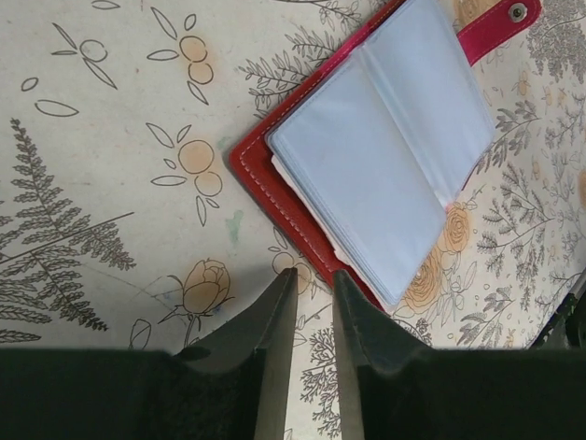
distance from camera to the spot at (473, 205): 9 inches
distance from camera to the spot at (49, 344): 4 inches
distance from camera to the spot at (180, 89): 5 inches
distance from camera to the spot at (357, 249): 6 inches
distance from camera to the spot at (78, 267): 5 inches
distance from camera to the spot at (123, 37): 5 inches
